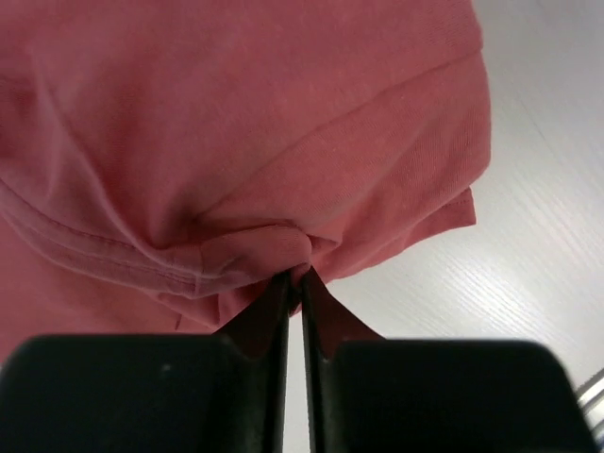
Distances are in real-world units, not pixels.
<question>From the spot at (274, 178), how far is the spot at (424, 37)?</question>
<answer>0.068 metres.</answer>
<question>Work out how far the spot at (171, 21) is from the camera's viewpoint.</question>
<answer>0.112 metres.</answer>
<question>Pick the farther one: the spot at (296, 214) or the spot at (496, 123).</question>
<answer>The spot at (496, 123).</answer>
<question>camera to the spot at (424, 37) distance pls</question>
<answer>0.120 metres.</answer>
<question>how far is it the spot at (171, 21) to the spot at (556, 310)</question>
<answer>0.282 metres.</answer>
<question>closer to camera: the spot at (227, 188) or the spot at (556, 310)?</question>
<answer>The spot at (227, 188).</answer>
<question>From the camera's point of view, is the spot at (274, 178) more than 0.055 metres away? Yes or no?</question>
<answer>Yes.</answer>
